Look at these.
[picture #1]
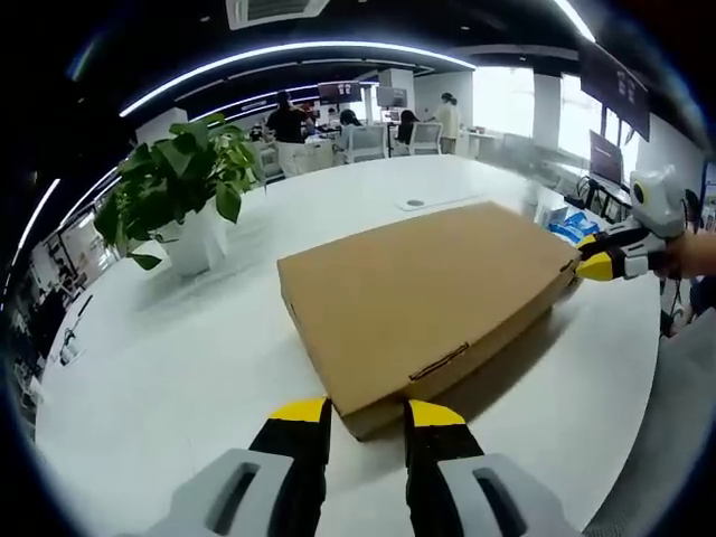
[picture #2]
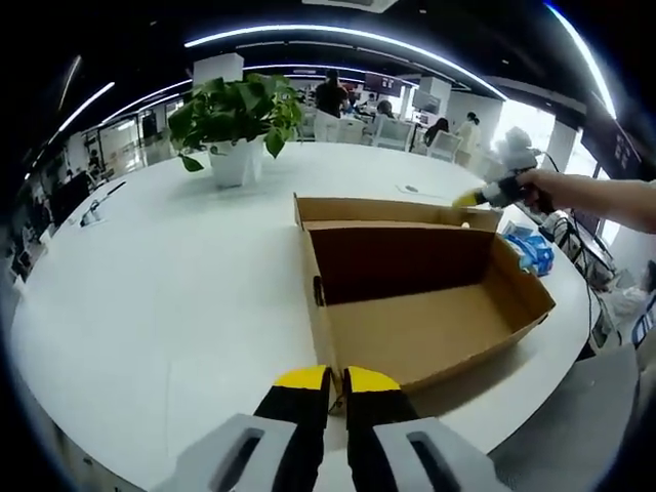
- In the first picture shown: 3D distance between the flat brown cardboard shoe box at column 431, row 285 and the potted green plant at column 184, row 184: 37.0 centimeters
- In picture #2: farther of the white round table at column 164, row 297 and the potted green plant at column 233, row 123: The potted green plant
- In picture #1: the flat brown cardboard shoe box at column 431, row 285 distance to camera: 16.0 centimeters
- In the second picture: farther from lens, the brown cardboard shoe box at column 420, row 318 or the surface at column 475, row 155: The surface at column 475, row 155
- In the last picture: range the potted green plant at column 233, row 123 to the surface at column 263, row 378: 44.2 centimeters
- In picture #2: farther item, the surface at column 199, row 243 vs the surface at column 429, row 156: The surface at column 429, row 156
